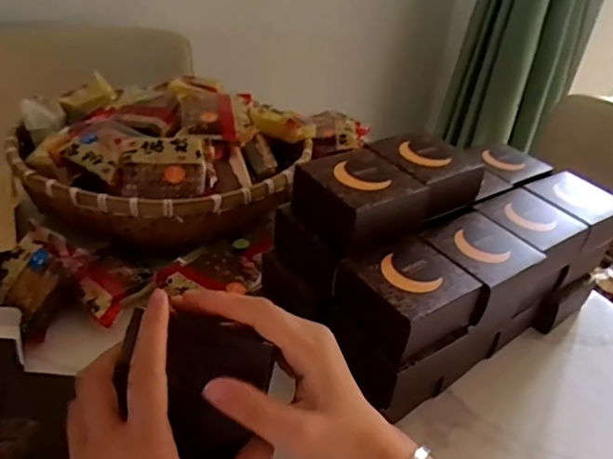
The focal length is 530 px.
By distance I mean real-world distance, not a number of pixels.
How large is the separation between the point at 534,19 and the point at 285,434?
134.3 centimetres

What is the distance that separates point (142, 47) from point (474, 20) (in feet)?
2.939

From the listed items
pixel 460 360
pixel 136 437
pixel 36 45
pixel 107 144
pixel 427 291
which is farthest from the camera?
pixel 36 45

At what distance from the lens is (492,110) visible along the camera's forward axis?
1.425m

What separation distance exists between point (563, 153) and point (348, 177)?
2.459 ft

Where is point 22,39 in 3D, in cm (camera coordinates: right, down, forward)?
(-50.6, -34.0, 96.1)

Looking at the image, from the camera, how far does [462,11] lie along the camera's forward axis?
1635mm

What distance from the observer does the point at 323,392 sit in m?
0.304

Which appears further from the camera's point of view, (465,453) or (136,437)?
(465,453)

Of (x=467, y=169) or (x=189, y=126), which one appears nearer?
(x=467, y=169)

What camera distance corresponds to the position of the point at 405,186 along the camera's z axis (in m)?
0.448

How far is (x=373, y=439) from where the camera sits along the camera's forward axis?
12.43 inches

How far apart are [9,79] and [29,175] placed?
499 millimetres

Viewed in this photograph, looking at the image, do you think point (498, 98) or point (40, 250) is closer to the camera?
point (40, 250)

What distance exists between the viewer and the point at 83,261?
525 mm

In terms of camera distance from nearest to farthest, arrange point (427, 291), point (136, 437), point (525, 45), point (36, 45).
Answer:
point (136, 437)
point (427, 291)
point (36, 45)
point (525, 45)

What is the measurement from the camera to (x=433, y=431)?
0.463 metres

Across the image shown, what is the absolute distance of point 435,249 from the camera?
456mm

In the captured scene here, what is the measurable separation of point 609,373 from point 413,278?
10.81 inches

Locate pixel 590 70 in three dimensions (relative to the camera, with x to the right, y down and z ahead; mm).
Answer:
(812, -456, 1477)

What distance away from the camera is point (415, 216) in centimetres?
45.8

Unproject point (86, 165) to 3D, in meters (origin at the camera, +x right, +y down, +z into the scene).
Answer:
(-0.231, -0.067, 0.564)

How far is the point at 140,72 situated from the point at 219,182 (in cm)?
56.5
